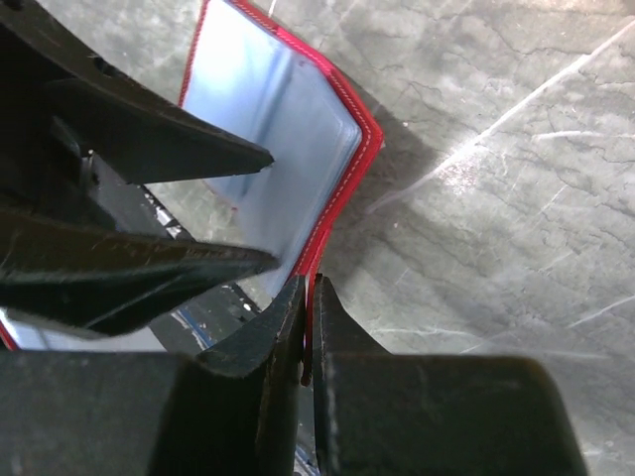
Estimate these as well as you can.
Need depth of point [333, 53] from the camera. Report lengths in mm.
176 millimeters
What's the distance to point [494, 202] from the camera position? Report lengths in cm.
15.0 centimeters
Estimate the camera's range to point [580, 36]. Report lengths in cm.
12.2 centimeters
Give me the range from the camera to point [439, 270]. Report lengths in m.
0.171 meters
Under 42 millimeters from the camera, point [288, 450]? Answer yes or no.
no
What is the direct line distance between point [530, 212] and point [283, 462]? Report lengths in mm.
119 millimeters
